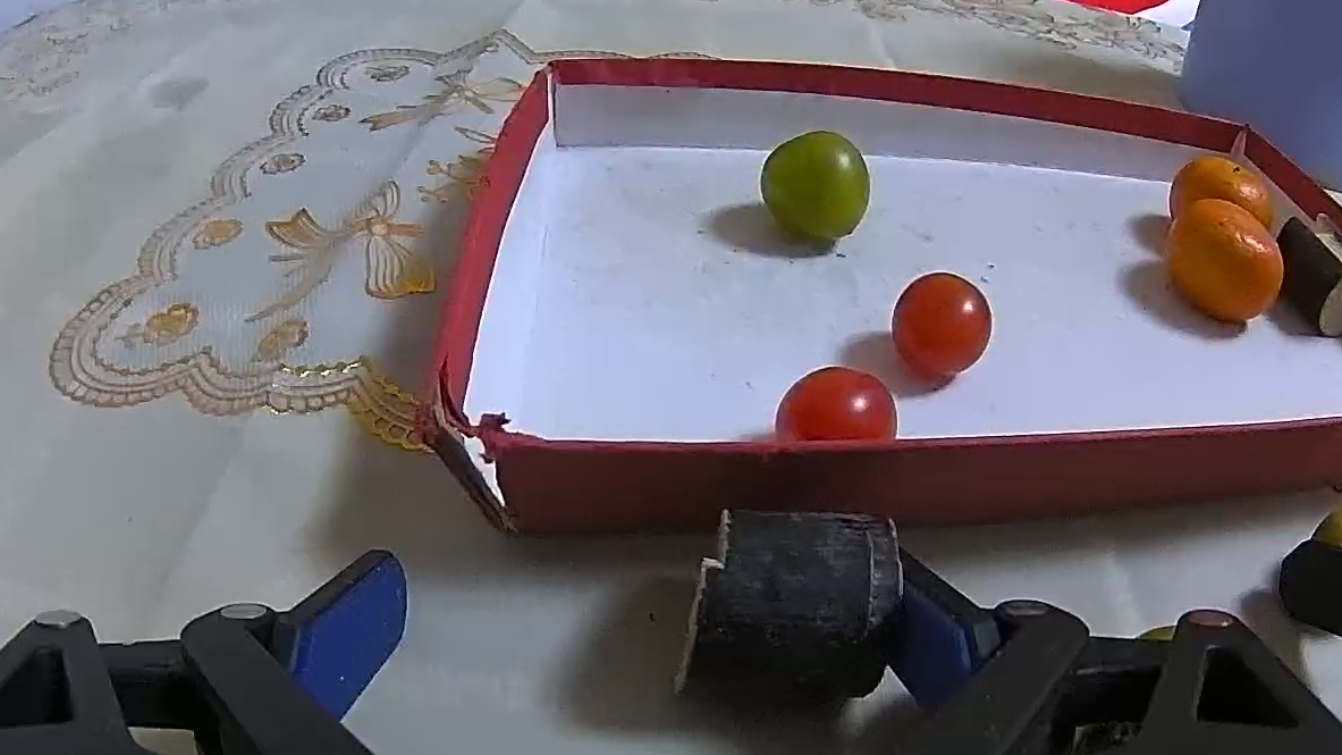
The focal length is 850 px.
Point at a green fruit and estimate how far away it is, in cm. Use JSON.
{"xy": [816, 179], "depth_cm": 24.9}
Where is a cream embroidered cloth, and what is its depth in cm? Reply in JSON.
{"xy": [91, 334], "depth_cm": 22.2}
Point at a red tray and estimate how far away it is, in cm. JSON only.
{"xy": [633, 318], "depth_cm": 23.1}
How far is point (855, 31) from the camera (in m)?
0.458
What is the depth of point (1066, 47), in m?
0.484
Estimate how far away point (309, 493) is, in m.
0.177
